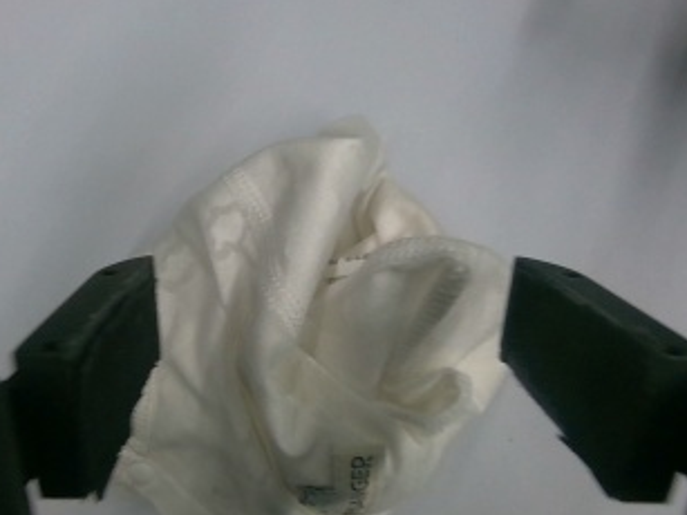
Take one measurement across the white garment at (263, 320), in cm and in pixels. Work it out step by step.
True span ≈ 10.4 cm
Edge pixels: (173, 230), (423, 480)
Apparent span = √((423 − 173)² + (480 − 230)²) = 354 px
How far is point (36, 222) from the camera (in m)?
0.22
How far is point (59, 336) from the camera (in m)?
0.07
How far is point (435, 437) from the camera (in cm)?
12.4
